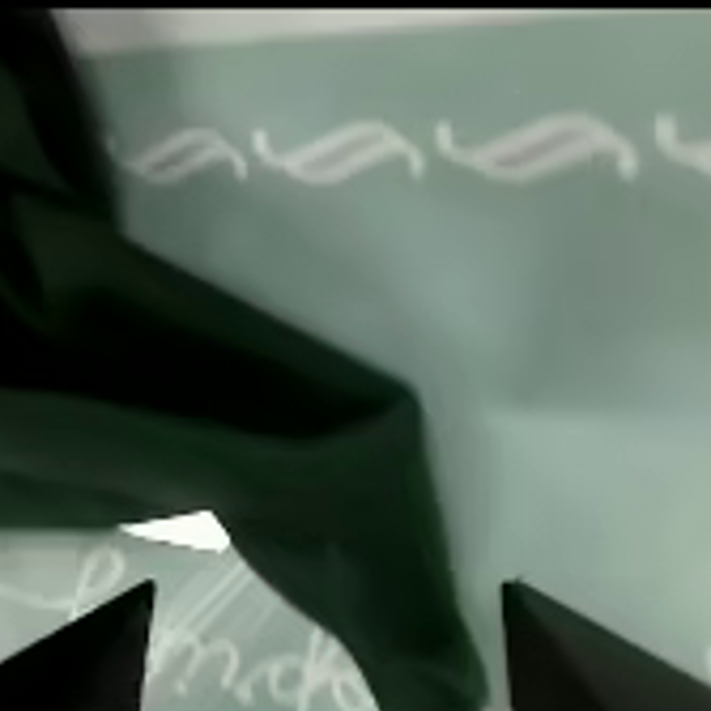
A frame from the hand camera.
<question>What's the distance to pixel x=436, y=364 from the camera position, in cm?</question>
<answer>18.6</answer>
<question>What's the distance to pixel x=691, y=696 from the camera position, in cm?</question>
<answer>14.0</answer>
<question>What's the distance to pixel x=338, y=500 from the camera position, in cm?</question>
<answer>20.4</answer>
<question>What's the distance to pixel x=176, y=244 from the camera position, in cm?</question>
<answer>20.1</answer>
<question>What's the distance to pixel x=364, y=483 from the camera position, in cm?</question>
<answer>20.0</answer>
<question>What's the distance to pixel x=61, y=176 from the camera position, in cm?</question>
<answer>20.7</answer>
